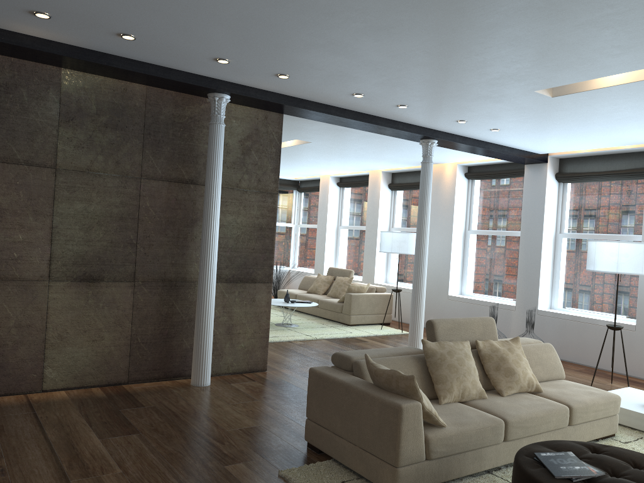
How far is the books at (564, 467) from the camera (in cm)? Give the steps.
Edges: (534, 453), (603, 472)
True size ≈ 40.0 cm
Size in the image = √((603 - 534)² + (472 - 453)²) = 72 px
Focal length ≈ 560 px
Distance = focal length × true size / size in the image = 560 × 40.0 / 72 = 311.1 cm
